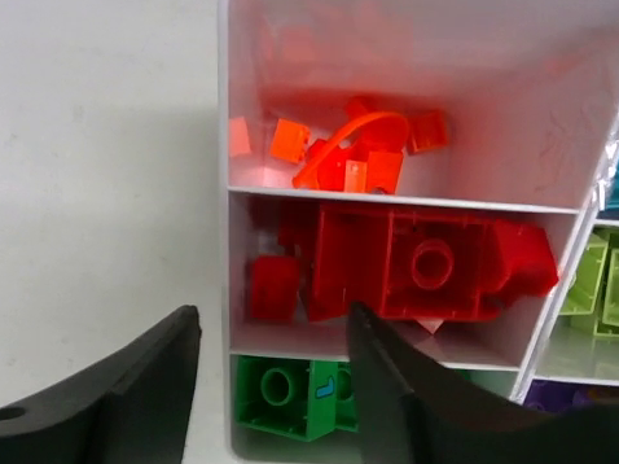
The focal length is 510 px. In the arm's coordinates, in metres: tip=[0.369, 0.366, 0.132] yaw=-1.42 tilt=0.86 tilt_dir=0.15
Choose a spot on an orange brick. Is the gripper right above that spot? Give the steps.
Orange brick: pixel (290, 138)
Going straight down, the gripper lands at: (277, 301)
Gap right in the picture ≈ 0.005 m
Gap up in the picture ≈ 0.065 m
Picture right, in the arm's axes = (cos(yaw), sin(yaw)) = (cos(-1.42), sin(-1.42)) = (0.150, -0.989)
Picture up, in the arm's axes = (-sin(yaw), cos(yaw)) = (0.989, 0.150)
Move = gap right · picture right + gap up · picture up = 0.005 · (0.150, -0.989) + 0.065 · (0.989, 0.150) = (0.065, 0.005) m
Target = tip + move = (0.369, 0.366) + (0.065, 0.005) = (0.434, 0.371) m
Length of the move = √(0.065² + 0.005²) = 0.065 m
Lined up (within 0.02 m)? 0.065 ≥ 0.02, so no
